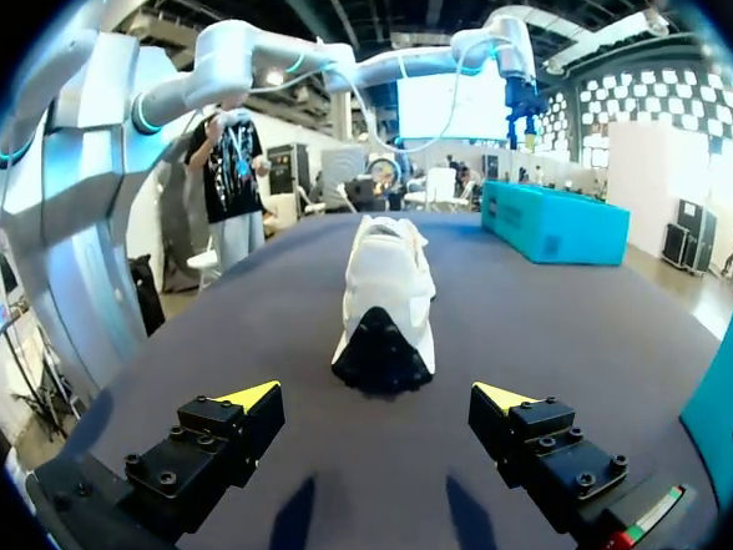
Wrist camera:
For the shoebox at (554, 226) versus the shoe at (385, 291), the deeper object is the shoebox.
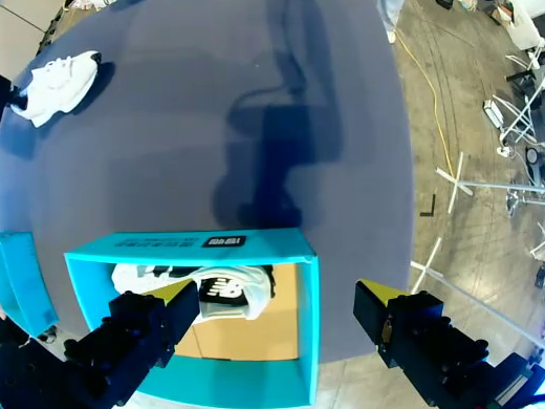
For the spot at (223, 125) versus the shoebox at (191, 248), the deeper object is the spot at (223, 125).
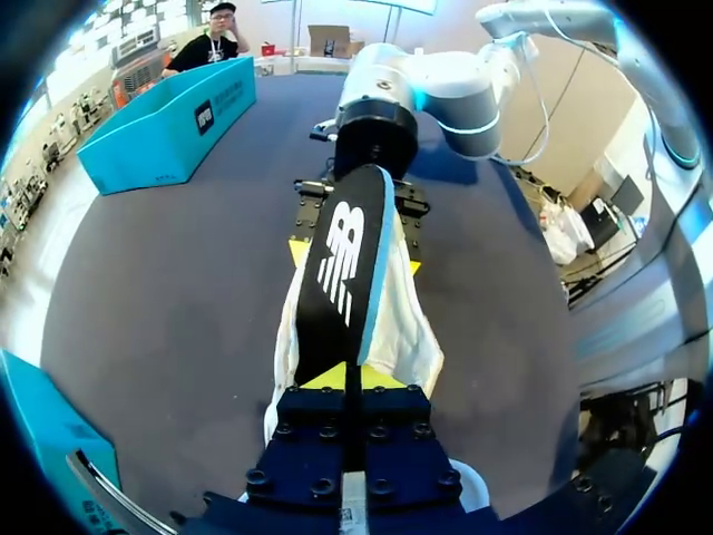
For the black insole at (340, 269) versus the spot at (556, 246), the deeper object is the spot at (556, 246).
